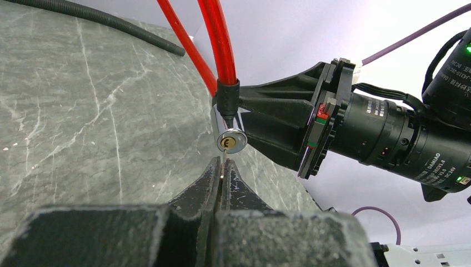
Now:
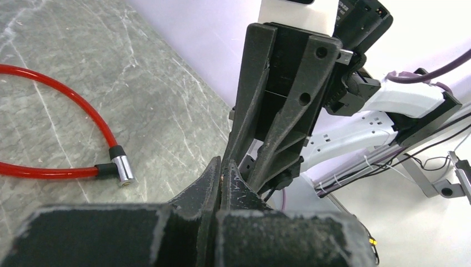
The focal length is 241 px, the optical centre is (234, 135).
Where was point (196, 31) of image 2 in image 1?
hidden
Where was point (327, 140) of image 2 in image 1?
[446, 266]
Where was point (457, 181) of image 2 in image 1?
out of view
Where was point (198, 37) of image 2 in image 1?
hidden
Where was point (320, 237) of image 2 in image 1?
on the gripper
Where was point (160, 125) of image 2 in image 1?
hidden
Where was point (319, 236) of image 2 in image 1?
on the gripper
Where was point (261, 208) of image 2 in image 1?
on the gripper
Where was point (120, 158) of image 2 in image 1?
hidden
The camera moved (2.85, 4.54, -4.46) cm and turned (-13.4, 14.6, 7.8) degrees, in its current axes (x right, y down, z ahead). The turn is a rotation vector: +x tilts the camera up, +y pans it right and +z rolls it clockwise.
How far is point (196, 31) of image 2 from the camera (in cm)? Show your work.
Match in image 1: hidden, so can't triangulate
Depth by eye ≈ 71.5 cm
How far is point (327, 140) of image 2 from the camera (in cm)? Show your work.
Match in image 1: (446, 266)
Lens distortion: small
With the camera's turn undone = (446, 266) rotated by (13.4, -14.6, -7.8) degrees = (354, 167)
Disparity in x = 354 - 327 = 27 px
Pixels from centre = 354 - 234 = 120 px
Depth = (focal length · move right - pixels from centre · move ahead) / disparity = (241 · 2.85 - 120 · (-4.46)) / 27 = (686.85 - (-535.2)) / 27 = 1222.05 / 27 = 45.3 cm
